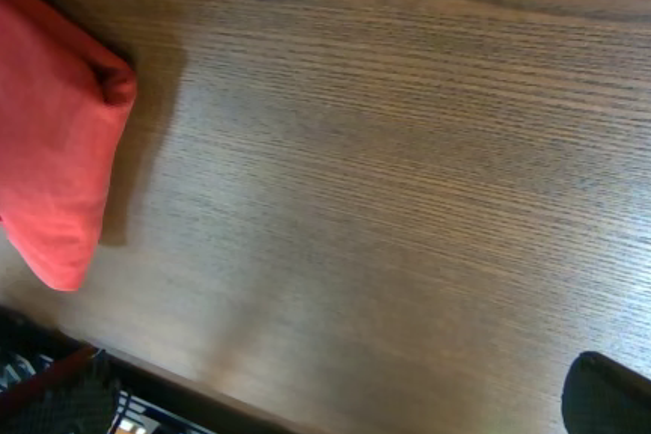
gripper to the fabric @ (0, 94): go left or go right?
Left
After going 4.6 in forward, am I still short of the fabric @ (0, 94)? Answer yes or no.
Yes
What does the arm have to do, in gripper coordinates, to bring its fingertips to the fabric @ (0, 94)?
Left: 6.2 in, up: 0.8 in and forward: 5.9 in
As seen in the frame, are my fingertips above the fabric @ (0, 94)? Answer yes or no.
No
